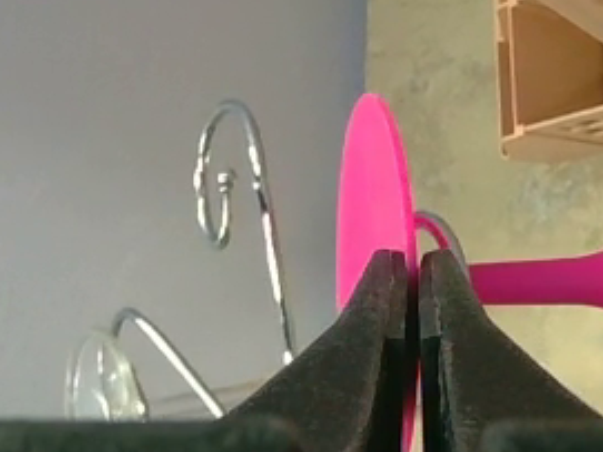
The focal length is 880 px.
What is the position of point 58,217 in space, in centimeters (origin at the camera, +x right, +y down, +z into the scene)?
(-18.5, -0.8, 70.5)

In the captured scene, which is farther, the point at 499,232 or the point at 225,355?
the point at 225,355

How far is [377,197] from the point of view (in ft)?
0.542

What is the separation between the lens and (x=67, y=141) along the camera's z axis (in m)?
0.709

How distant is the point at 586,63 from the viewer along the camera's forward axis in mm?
532

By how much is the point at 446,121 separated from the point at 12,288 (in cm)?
35.4

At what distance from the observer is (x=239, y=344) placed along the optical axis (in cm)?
77.8

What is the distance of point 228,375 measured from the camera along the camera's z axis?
2.534ft

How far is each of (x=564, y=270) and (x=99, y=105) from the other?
59.5 centimetres

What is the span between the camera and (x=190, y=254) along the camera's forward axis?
75.6 centimetres

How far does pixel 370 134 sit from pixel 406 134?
1.908 feet

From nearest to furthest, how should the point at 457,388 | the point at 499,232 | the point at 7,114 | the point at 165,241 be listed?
the point at 457,388, the point at 499,232, the point at 7,114, the point at 165,241

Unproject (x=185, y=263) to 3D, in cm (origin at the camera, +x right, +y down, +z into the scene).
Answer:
(-9.5, 3.1, 75.5)

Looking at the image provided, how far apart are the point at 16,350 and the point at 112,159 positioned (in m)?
0.162

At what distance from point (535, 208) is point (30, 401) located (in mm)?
403

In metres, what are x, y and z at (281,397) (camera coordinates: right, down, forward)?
(-0.002, 0.017, 0.087)

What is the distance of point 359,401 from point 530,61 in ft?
1.505

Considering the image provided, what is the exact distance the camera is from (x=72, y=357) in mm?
709

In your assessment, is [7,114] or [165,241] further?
[165,241]

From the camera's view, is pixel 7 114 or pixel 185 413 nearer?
pixel 7 114

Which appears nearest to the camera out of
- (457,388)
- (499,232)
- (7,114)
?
(457,388)

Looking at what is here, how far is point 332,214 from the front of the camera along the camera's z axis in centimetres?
82.5

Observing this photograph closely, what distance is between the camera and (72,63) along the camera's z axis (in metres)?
0.712
